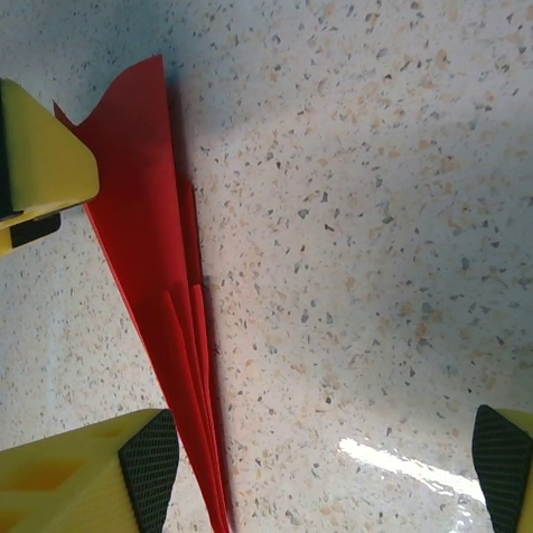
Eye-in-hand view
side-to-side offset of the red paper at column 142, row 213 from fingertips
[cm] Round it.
left 8 cm

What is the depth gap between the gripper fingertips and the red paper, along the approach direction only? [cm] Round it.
around 11 cm

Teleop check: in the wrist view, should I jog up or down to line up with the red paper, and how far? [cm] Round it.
up 1 cm

